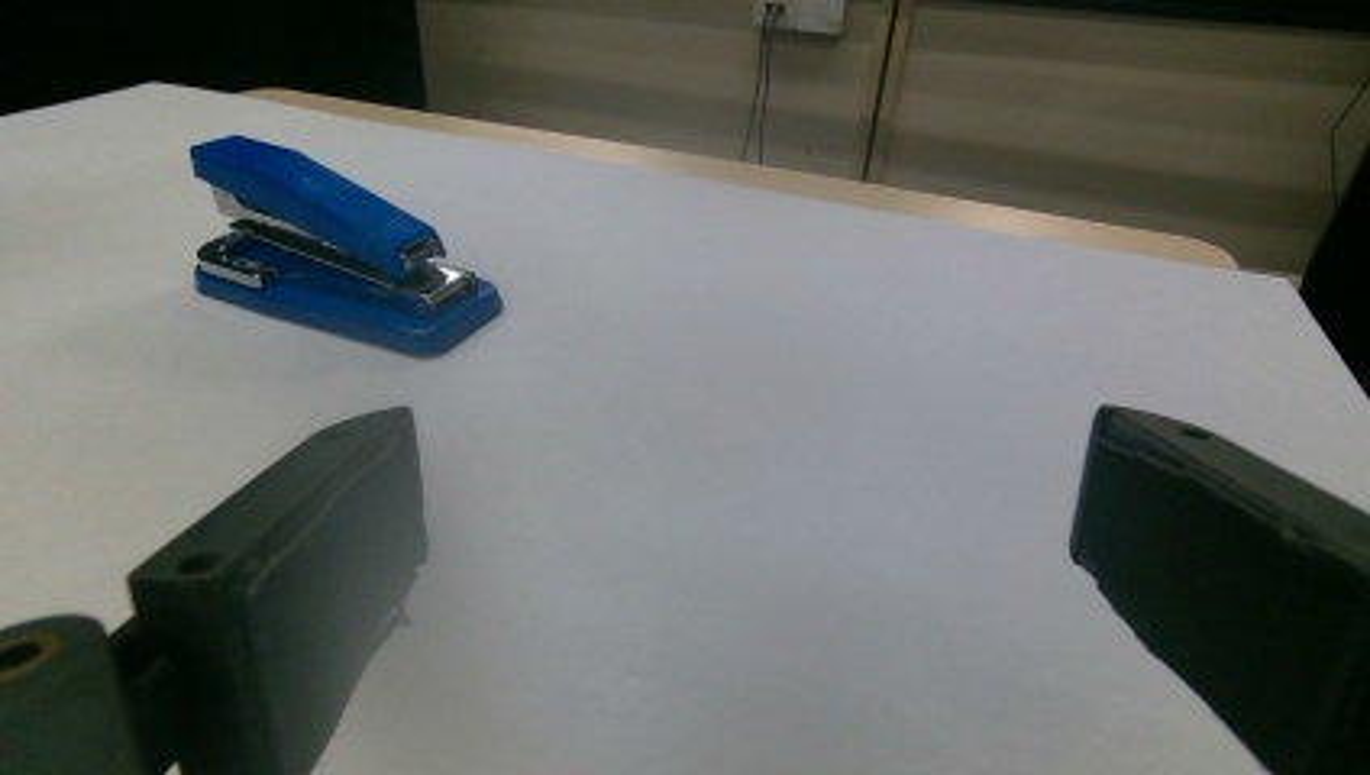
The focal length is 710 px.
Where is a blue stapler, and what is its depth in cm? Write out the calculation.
Position in the image: (324, 256)
Edge pixels: (317, 328), (358, 185)
Apparent size = sqrt((358 - 317)**2 + (328 - 185)**2) = 149 px
Real size ~ 5.9 cm
Distance = focal length * real size / apparent size = 710 * 5.9 / 149 = 28.1 cm
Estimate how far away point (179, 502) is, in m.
0.202
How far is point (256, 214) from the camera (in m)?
0.290
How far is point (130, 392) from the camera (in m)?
0.243
